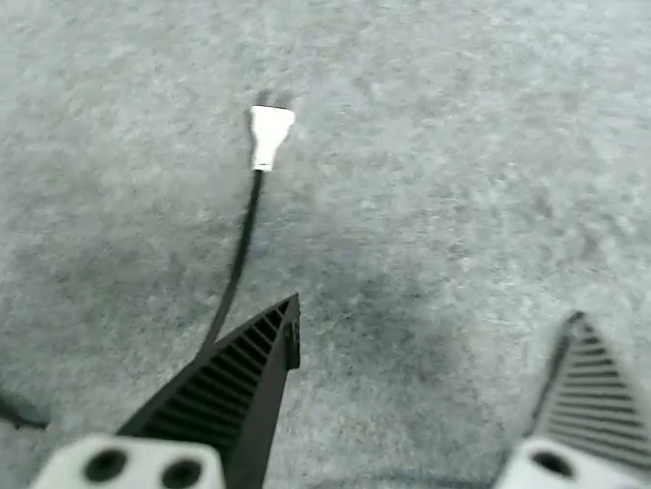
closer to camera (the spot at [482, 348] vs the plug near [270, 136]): spot at [482, 348]
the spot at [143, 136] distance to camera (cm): 29.2
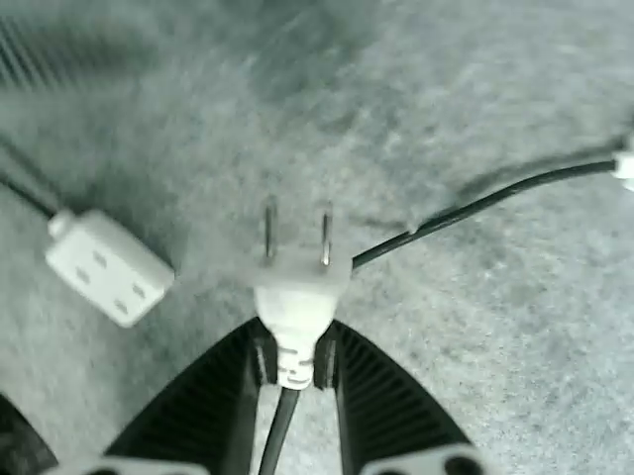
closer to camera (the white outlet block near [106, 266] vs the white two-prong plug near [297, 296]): white two-prong plug
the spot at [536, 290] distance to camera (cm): 23.1
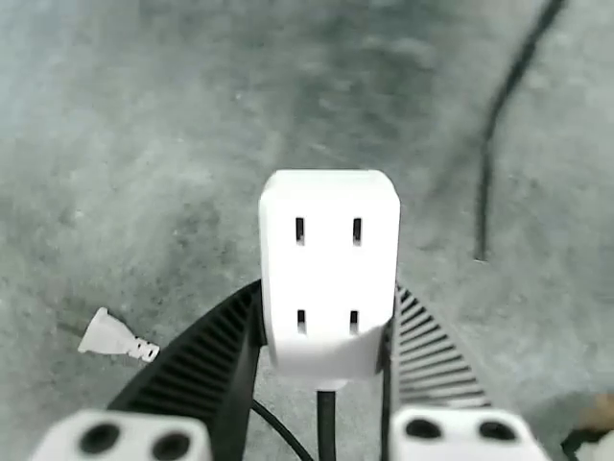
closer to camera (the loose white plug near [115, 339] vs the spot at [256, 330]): spot at [256, 330]
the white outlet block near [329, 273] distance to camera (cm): 10.3
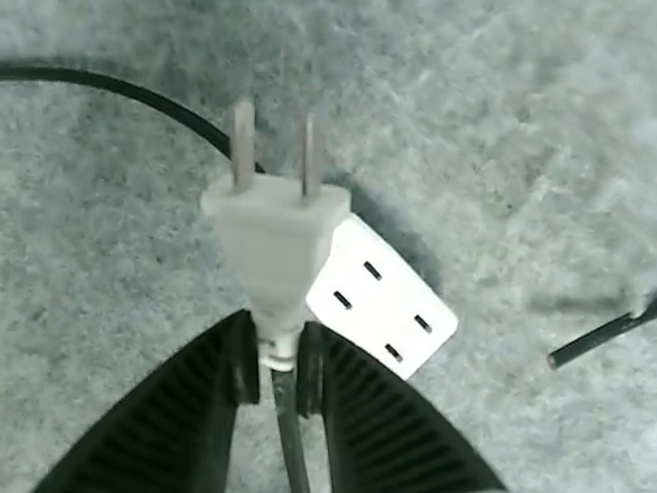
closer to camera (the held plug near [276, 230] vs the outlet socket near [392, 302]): held plug
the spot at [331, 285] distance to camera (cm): 16.5
